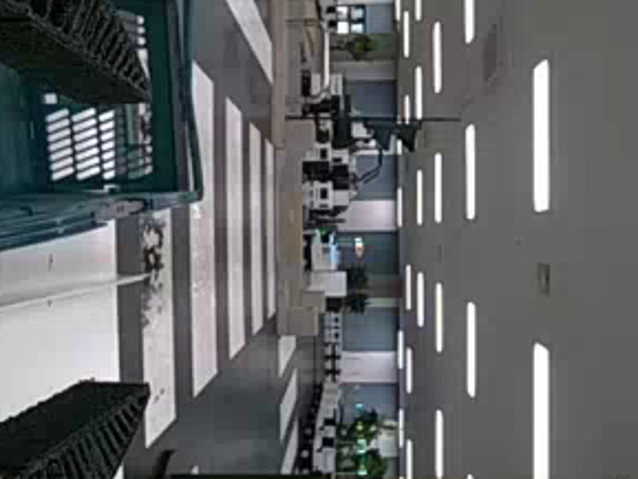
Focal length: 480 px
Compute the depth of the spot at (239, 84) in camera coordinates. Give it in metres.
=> The depth is 4.558 m.
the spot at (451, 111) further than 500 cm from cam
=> Yes.
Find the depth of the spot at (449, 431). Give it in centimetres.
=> The camera is 772.2 cm from the spot at (449, 431).
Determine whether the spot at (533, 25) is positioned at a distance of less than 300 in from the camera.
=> Yes.
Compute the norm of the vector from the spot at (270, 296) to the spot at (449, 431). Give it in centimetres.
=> It comes to 396.5 cm.
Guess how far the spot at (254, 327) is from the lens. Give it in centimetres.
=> I'd say 512.4 cm.
